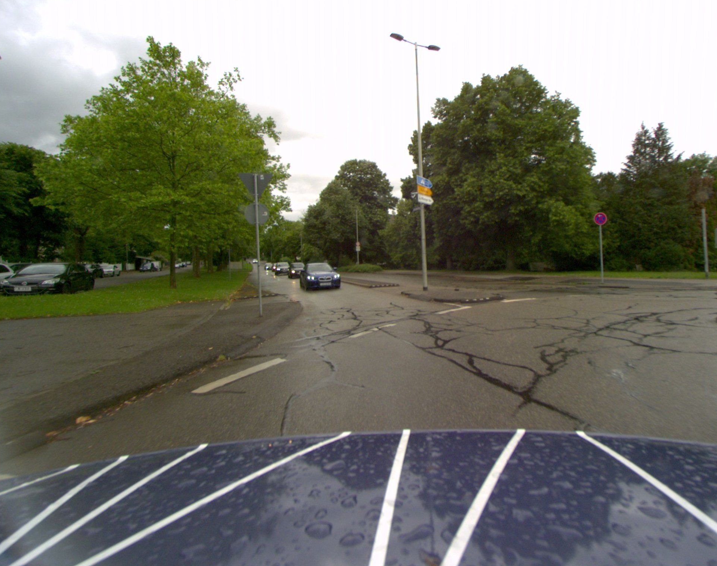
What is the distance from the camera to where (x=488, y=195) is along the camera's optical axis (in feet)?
77.1

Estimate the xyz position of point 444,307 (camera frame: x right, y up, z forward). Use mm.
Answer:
(2725, -761, 10258)

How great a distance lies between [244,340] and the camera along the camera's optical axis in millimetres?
7192

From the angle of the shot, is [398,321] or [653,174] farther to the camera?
[653,174]

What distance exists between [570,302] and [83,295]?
18545 mm

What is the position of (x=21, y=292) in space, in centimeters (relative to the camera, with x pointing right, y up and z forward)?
(-1230, -26, 1469)

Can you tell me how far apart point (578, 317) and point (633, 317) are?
3.90 ft

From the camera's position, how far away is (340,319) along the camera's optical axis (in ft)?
31.7

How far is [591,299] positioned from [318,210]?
43.7 m

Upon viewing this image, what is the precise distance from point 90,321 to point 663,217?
35.5m

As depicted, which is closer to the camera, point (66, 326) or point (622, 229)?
point (66, 326)

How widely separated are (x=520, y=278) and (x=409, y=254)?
2674 centimetres

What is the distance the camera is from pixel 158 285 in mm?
22678

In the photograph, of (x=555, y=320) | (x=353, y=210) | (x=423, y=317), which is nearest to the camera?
(x=555, y=320)

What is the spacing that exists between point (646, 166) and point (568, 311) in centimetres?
2765

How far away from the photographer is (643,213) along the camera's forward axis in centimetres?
2451

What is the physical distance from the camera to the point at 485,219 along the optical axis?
22.1m

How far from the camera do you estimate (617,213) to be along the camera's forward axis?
26643 mm

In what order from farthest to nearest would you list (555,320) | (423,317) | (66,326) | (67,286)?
(67,286), (66,326), (423,317), (555,320)

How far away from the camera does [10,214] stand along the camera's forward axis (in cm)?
3597

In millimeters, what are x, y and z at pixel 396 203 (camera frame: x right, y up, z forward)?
(7048, 13700, 57514)

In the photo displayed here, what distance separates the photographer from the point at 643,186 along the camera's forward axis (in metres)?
25.7
